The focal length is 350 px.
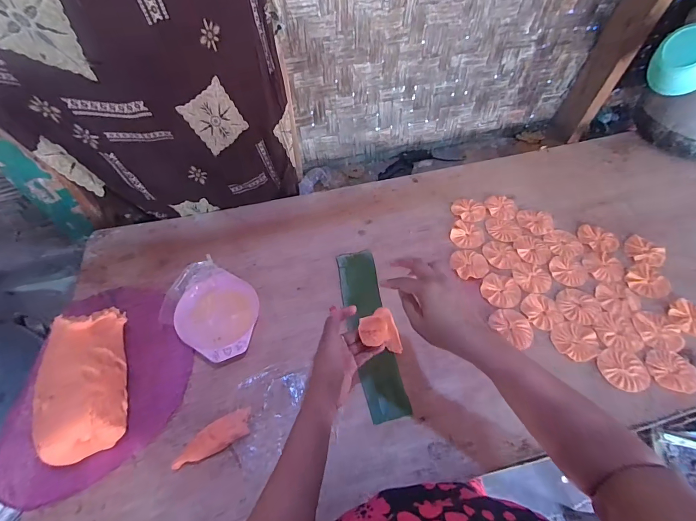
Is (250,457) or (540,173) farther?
(540,173)

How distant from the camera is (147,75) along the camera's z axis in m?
0.59

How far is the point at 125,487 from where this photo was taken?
1.657ft

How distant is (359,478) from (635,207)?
0.84 m

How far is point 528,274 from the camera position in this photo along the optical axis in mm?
709

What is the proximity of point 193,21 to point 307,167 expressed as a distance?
47.9cm

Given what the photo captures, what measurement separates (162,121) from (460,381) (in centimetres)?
71.9

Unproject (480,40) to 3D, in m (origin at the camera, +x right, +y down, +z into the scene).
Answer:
(0.322, -0.536, 0.850)

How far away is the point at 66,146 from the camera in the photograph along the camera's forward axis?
0.63 metres

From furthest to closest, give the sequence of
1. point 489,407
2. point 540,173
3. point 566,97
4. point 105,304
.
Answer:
1. point 566,97
2. point 540,173
3. point 105,304
4. point 489,407

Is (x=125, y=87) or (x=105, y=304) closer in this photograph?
(x=125, y=87)

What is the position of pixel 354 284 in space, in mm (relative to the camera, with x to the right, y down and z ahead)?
(13, 49, 702)

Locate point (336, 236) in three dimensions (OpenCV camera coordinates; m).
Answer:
(-0.026, -0.052, 0.772)

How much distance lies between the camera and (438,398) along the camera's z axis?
0.58 meters

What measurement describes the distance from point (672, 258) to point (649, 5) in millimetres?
567

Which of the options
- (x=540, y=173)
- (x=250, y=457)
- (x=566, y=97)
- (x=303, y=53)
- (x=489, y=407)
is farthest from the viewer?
(x=566, y=97)

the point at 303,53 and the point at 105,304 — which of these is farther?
the point at 303,53

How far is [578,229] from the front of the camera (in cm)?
78.2

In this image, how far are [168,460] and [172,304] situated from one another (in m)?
0.25

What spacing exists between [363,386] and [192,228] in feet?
1.71

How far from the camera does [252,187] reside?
0.83m

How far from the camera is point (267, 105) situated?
680 mm

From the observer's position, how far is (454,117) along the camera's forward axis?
1.02 metres
